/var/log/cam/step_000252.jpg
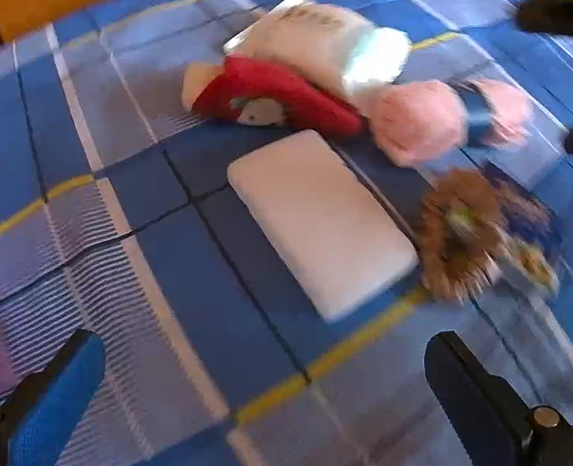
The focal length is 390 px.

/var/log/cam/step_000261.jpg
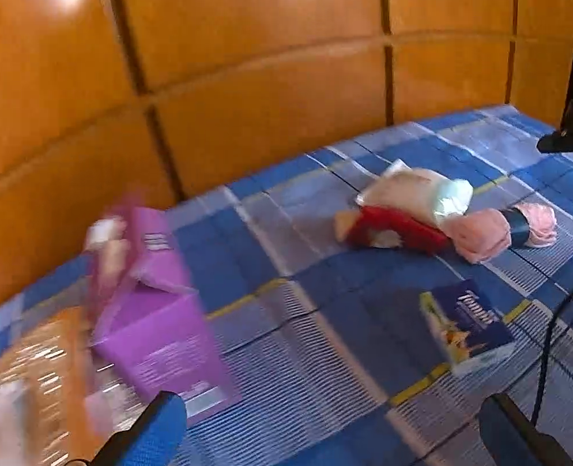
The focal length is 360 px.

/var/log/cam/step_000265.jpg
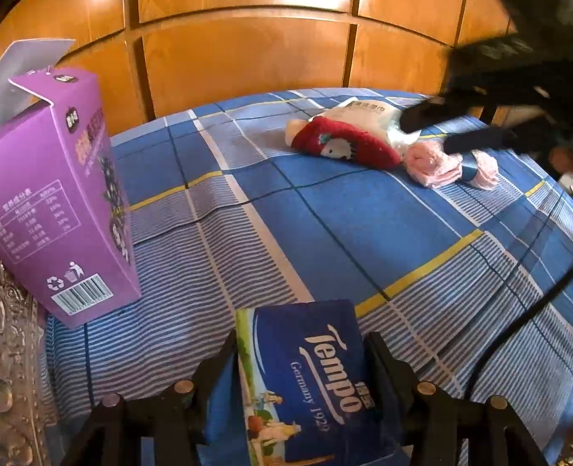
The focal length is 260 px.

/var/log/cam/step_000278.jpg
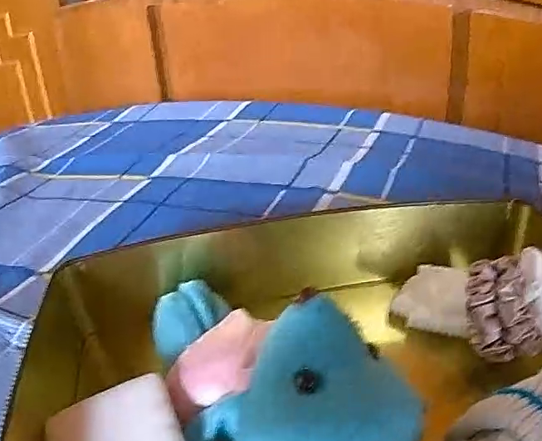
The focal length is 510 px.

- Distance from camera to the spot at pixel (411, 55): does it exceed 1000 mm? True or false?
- False.
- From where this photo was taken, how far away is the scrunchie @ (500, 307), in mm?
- 224 mm.
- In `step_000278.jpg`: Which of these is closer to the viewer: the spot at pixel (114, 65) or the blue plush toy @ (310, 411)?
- The blue plush toy @ (310, 411).
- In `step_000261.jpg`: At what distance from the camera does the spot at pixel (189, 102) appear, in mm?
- 447 mm.
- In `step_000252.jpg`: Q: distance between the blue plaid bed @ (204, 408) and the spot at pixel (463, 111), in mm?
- 221 mm.
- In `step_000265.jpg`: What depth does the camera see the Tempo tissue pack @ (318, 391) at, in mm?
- 79 mm.
